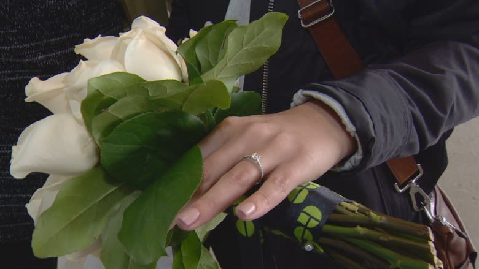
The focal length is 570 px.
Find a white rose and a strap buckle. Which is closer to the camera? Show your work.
White rose: at (140, 51), depth ≈ 47.1 cm
Strap buckle: at (418, 195), depth ≈ 67.7 cm
Comparison: 47.1 < 67.7
Closer: white rose
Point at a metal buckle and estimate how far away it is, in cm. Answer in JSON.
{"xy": [410, 181], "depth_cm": 66.5}
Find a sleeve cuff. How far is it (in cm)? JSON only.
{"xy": [344, 119], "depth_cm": 48.5}
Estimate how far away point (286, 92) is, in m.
0.734
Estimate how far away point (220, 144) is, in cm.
47.0
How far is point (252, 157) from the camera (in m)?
0.451
